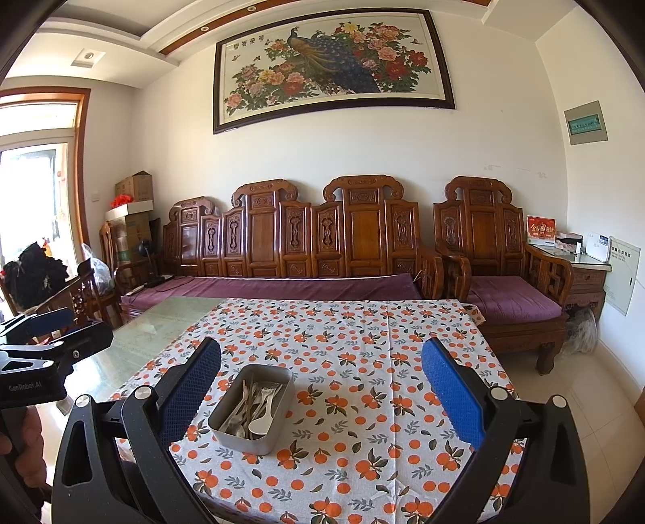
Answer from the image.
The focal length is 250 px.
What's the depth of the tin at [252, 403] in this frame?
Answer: 45.1 centimeters
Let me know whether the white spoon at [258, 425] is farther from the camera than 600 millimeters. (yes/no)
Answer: no
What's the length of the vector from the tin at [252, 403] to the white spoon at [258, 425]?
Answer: 6.6 centimeters
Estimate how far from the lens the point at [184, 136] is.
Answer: 170.0 centimeters
